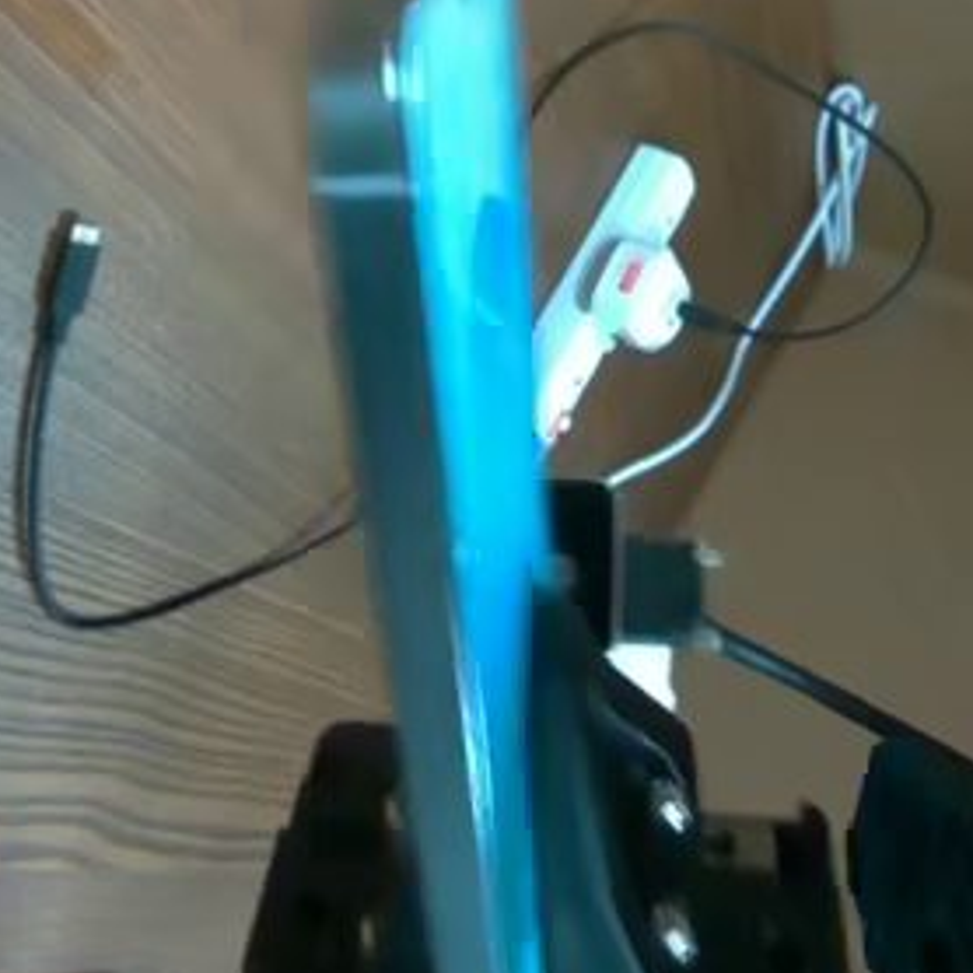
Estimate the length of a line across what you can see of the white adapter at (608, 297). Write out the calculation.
True size ≈ 6.8 cm
Opposite edges: (564, 272), (673, 335)
Size in the image = √((673 − 564)² + (335 − 272)²) = 126 px
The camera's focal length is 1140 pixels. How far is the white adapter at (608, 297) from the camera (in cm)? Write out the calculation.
Distance = focal length × true size ÷ size in the image = 1140 × 6.8 ÷ 126 = 61.5 cm
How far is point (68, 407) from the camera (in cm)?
38.2
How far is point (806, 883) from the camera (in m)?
0.20
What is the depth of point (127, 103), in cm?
35.0
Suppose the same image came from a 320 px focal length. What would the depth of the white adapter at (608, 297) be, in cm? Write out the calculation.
Distance = focal length × true size ÷ size in the image = 320 × 6.8 ÷ 126 = 17.3 cm
